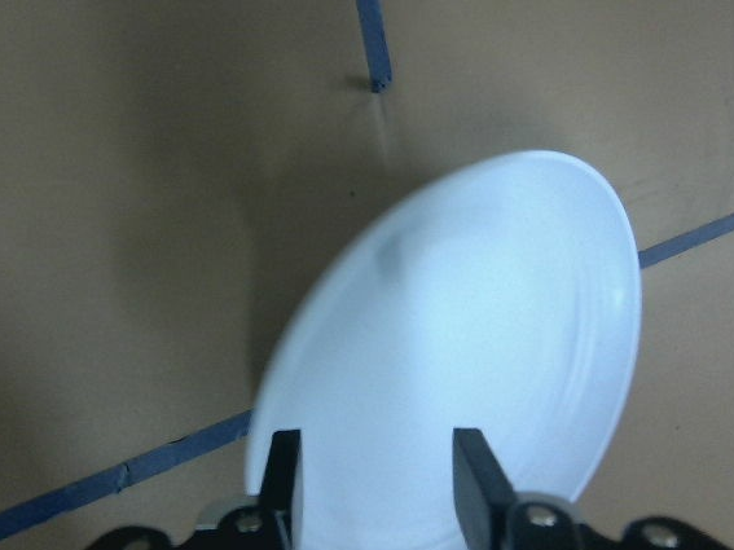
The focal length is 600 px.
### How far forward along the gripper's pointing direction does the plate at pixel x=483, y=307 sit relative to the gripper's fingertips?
about 116 mm

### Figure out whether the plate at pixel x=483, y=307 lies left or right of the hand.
right

